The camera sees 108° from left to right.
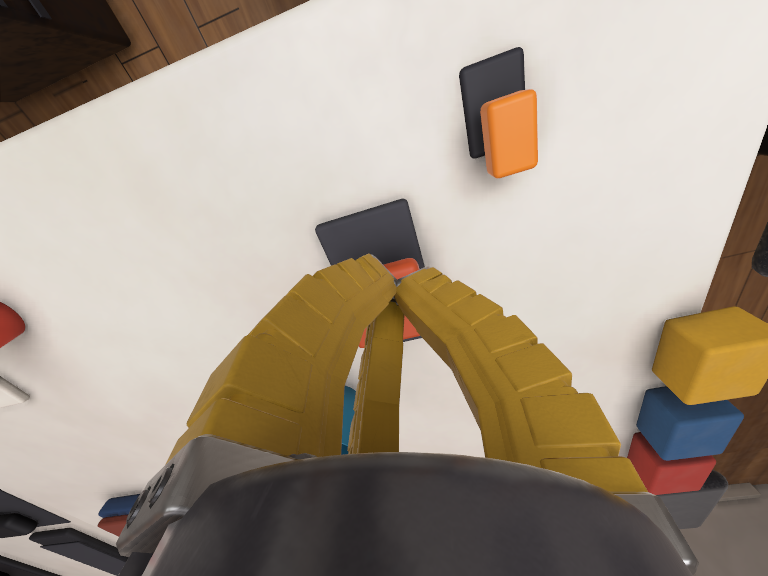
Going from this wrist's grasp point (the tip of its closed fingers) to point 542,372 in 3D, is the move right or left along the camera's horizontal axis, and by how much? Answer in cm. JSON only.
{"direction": "right", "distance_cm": 3.5}

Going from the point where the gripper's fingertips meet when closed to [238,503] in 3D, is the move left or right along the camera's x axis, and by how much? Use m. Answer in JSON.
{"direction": "left", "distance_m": 0.019}

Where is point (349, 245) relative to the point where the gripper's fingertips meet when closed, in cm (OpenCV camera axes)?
(-4.0, -4.7, 16.2)

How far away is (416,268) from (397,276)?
0.019 metres

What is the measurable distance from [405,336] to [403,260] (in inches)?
3.36

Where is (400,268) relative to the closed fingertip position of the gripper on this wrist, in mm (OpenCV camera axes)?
(11, -21, 126)

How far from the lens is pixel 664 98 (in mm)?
234

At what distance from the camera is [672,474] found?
1.460ft

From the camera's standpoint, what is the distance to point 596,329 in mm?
367

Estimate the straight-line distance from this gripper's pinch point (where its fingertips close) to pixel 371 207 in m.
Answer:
0.173

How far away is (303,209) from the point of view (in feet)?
0.944

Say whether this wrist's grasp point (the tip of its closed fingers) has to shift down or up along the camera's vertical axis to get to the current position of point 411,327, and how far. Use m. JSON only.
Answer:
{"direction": "down", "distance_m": 0.039}

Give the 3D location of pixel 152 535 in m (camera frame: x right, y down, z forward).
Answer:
(-0.028, 0.030, 0.034)

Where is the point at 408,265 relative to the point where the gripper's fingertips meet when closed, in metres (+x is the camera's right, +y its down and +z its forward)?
(0.019, -0.023, 0.125)

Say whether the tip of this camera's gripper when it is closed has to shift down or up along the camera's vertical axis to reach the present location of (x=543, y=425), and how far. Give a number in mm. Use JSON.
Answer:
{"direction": "down", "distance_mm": 26}

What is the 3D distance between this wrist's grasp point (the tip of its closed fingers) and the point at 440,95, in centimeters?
19.5

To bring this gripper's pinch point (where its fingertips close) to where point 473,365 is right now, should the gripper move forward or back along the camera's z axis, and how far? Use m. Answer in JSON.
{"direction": "back", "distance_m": 0.057}

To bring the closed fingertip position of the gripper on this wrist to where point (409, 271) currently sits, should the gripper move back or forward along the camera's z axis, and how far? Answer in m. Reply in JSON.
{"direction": "forward", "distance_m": 0.125}

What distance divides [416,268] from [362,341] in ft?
0.340

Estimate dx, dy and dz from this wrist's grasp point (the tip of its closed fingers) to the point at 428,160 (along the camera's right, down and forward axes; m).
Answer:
(0.037, -0.121, 0.126)
